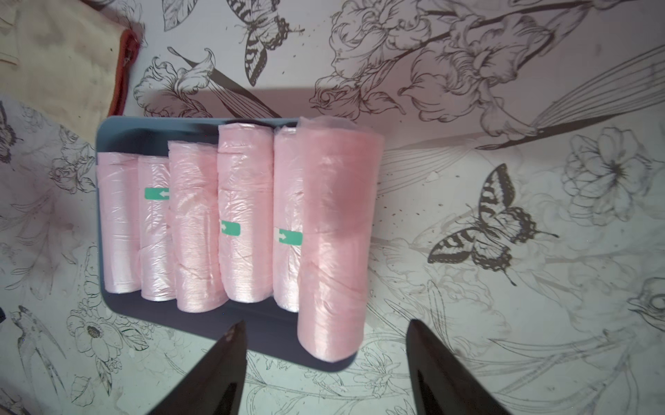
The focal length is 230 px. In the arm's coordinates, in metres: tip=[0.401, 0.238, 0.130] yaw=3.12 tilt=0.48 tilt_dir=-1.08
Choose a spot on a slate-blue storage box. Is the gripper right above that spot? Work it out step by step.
Slate-blue storage box: pixel (118, 134)
Going straight down, the gripper lands at: (349, 286)
Offset right in the picture: about -0.243 m
Offset up in the picture: about 0.108 m
Picture right, in the arm's axes = (cos(yaw), sin(yaw)) = (cos(3.12), sin(3.12)) = (-1.000, 0.022)
Picture up, in the arm's axes = (-sin(yaw), cos(yaw)) = (-0.022, -1.000)
Move = offset right * picture right + offset up * picture up = -0.243 * (-1.000, 0.022) + 0.108 * (-0.022, -1.000) = (0.241, -0.113) m
Target = tip + move = (0.401, 0.238) + (0.241, -0.113) = (0.642, 0.125) m
Length of the move = sqrt(0.241^2 + (-0.113)^2) = 0.266 m
Lined up (within 0.02 m)? 0.266 >= 0.02, so no
